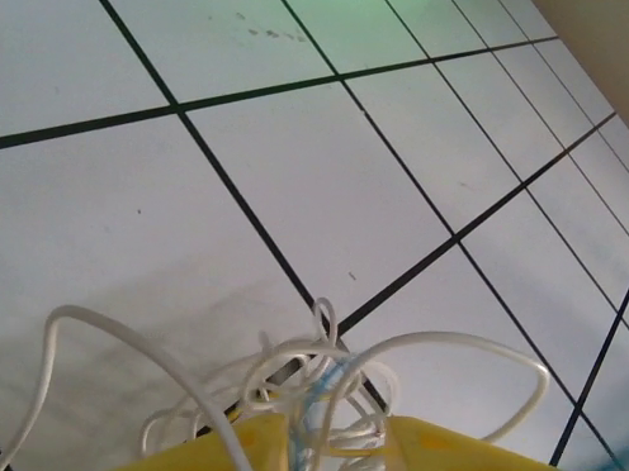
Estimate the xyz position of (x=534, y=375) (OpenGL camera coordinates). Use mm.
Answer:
(102, -65, -226)

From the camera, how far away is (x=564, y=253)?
30.2 centimetres

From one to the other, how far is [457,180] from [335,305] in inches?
5.02

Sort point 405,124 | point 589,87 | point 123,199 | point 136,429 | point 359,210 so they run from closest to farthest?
point 136,429 < point 123,199 < point 359,210 < point 405,124 < point 589,87

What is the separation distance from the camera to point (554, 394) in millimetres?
228

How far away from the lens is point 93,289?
138mm

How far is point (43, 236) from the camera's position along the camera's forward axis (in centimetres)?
13.7

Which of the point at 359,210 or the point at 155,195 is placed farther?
the point at 359,210

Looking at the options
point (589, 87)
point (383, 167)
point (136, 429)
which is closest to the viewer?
point (136, 429)

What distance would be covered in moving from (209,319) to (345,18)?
20.9cm

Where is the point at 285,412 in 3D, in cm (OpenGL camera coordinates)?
(-0.9, -5.3, -14.8)

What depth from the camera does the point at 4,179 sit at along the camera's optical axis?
0.457 ft

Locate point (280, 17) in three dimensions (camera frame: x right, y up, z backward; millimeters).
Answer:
(-17, 109, -254)

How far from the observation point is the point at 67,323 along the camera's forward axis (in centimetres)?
13.0

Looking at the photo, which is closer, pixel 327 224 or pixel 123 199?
pixel 123 199

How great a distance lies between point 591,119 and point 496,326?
0.327m

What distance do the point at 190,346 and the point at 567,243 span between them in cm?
25.8

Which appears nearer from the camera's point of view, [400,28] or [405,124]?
[405,124]

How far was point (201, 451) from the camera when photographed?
0.075m

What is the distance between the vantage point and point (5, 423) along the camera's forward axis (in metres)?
0.112

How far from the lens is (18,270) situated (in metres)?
0.130

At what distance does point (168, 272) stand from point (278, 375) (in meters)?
0.046

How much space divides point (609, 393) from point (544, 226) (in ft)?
0.338
